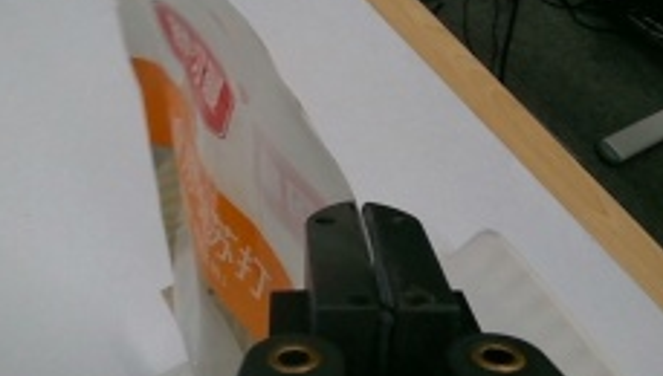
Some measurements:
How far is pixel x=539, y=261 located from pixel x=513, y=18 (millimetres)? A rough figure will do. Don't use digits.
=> one thousand four hundred ninety-nine millimetres
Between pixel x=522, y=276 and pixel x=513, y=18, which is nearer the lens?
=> pixel x=522, y=276
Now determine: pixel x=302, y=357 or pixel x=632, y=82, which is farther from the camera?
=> pixel x=632, y=82
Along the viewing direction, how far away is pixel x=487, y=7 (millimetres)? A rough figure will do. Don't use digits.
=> one thousand seven hundred ninety-six millimetres
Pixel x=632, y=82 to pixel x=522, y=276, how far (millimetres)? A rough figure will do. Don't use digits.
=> one thousand six hundred forty-two millimetres
